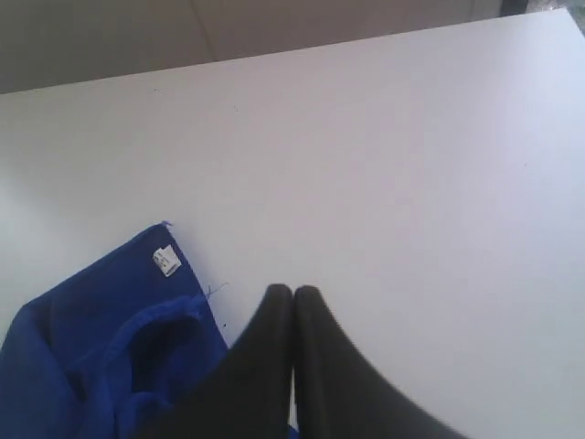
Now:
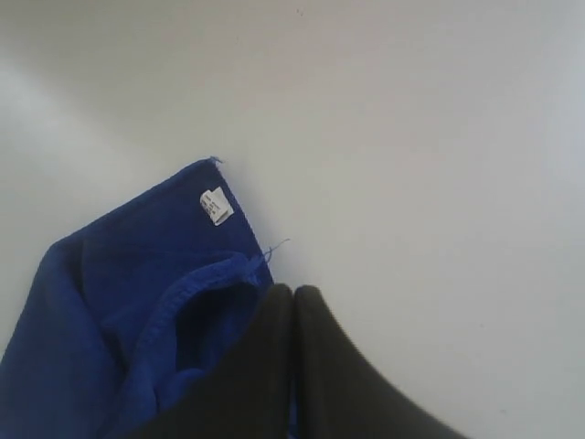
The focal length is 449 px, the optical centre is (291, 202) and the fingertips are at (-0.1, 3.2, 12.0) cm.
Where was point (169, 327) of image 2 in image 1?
[126, 351]
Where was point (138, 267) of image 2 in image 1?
[99, 316]
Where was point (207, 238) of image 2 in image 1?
[158, 287]
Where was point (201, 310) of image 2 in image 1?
[152, 344]
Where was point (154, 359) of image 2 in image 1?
[112, 380]
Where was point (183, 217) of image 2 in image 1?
[137, 271]
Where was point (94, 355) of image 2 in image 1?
[58, 391]
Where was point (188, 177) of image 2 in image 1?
[142, 240]
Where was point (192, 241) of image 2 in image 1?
[146, 291]
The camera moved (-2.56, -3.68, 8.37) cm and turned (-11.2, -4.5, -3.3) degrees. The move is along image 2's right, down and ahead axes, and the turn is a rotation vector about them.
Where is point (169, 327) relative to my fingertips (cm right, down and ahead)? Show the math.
Match in image 1: (126, 351)
Lens distortion: small
Corrected for the turn = (126, 351) rotated by (11.2, 4.5, 3.3) degrees = (166, 248)
Parallax in y = 248 - 327 = -79 px
Pixels from centre = 248 - 202 = 46 px
Depth = (focal length * move down - pixels from centre * move ahead) / parallax = (449 * (-3.68) - 46 * 8.37) / (-79) = (-1652.32 - 385.02) / (-79) = -2037.34 / (-79) = 25.8 cm
Right of the camera = (x - centre x) * depth / focal length = (169 - 291) * 25.8 / 449 = -7.0 cm
Down from the camera = (y - centre y) * depth / focal length = (327 - 202) * 25.8 / 449 = 7.2 cm
From the fingertips = (right, down, depth) - fingertips = (-7.0, 7.2, 25.8) - (-0.1, 3.2, 12.0) = (-6.9, 4.0, 13.8) cm
Between the fingers? no
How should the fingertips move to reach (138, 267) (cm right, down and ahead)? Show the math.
Match in image 1: (99, 316)
Lens distortion: small
Corrected for the turn = (99, 316) rotated by (11.2, 4.5, 3.3) degrees = (141, 214)
Parallax in y = 214 - 267 = -53 px
Pixels from centre = 214 - 202 = 12 px
Depth = (focal length * move down - pixels from centre * move ahead) / parallax = (449 * (-3.68) - 12 * 8.37) / (-53) = (-1652.32 - 100.44) / (-53) = -1752.76 / (-53) = 33.1 cm
Right of the camera = (x - centre x) * depth / focal length = (138 - 291) * 33.1 / 449 = -11.3 cm
Down from the camera = (y - centre y) * depth / focal length = (267 - 202) * 33.1 / 449 = 4.8 cm
From the fingertips = (right, down, depth) - fingertips = (-11.3, 4.8, 33.1) - (-0.1, 3.2, 12.0) = (-11.2, 1.6, 21.1) cm
Between the fingers? no
